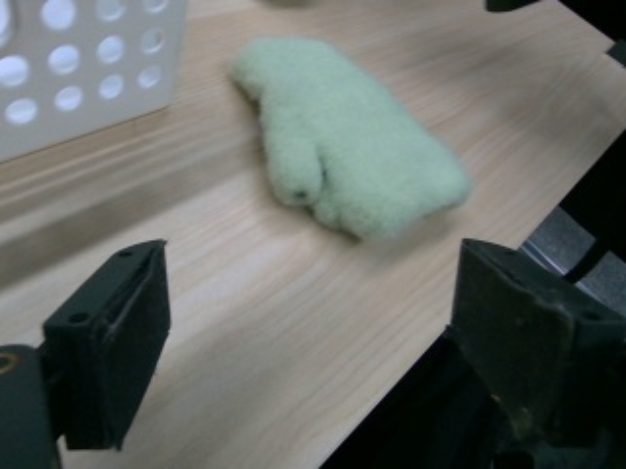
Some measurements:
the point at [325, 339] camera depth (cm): 14.4
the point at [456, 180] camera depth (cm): 17.6
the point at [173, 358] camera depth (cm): 12.2
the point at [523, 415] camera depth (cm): 7.7
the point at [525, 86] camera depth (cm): 29.7
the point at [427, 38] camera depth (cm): 29.0
